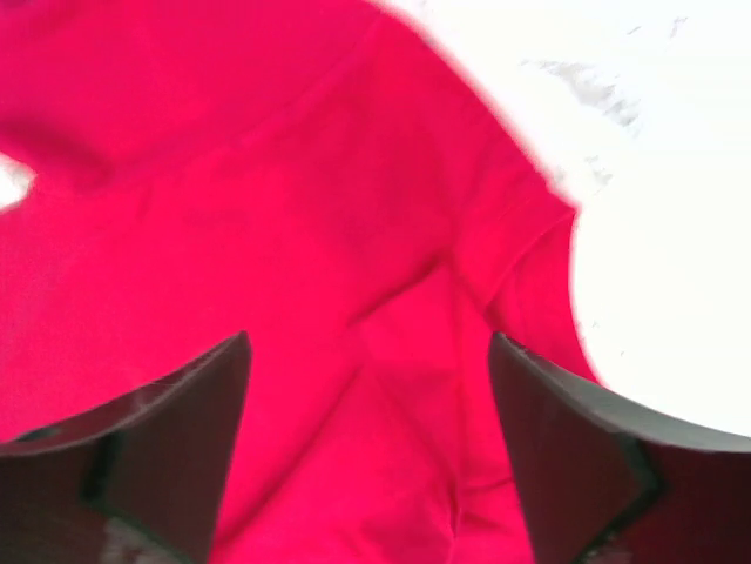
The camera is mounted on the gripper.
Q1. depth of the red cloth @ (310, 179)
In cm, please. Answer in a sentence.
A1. The red cloth @ (310, 179) sits about 23.8 centimeters away.

